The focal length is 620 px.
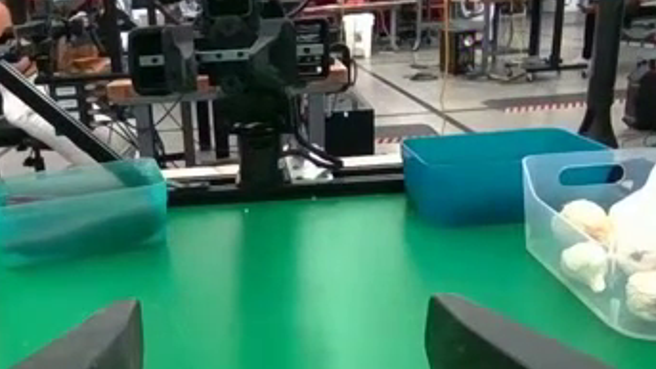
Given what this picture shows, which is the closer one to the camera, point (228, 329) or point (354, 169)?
point (228, 329)

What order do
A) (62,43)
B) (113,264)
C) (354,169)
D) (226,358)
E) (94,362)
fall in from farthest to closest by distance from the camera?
(62,43) > (354,169) > (113,264) > (226,358) > (94,362)

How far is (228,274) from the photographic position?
22.35 inches

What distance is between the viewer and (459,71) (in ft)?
17.960

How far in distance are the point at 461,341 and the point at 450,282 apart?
0.465 metres

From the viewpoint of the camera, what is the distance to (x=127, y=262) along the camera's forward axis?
1.956 feet

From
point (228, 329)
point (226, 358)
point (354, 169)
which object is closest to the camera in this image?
point (226, 358)

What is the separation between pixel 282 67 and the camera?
56.7 cm

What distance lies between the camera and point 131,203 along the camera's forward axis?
0.625 meters

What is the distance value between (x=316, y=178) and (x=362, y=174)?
8.0 cm

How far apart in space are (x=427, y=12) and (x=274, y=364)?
5315 millimetres

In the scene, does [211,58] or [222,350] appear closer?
[222,350]

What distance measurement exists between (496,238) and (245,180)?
0.304m

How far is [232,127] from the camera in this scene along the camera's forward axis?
749 millimetres

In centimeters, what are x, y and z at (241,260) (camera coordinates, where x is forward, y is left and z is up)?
(59.7, 8.5, -7.5)

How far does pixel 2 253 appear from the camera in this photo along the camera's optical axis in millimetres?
584

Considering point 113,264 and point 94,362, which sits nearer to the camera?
point 94,362

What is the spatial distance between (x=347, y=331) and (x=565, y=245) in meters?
0.200

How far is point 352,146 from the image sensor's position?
3111mm

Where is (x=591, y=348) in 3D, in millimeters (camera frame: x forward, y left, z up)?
(447, -175, -112)

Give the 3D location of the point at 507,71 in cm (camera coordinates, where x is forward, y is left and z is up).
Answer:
(535.8, -140.2, 89.3)

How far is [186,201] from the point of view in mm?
772

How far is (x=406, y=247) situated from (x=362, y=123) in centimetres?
249.5
